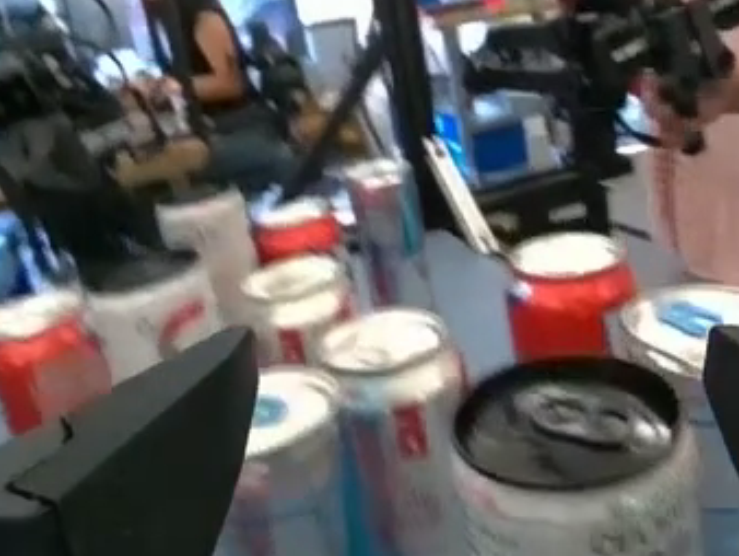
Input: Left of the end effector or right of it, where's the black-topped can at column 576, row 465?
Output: right
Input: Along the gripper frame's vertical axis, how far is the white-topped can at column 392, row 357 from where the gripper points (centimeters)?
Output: down: 8.9
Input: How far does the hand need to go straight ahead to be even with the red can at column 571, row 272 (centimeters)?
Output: 22.4
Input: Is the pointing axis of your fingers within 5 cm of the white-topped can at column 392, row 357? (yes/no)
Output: No
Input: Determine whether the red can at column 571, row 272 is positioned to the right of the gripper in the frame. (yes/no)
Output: Yes
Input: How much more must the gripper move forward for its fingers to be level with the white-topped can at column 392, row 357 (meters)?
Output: 0.156
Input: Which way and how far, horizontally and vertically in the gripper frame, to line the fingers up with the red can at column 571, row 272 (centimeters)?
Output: right: 6.6 and down: 8.1
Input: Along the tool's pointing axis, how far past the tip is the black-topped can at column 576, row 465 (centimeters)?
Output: 3.2
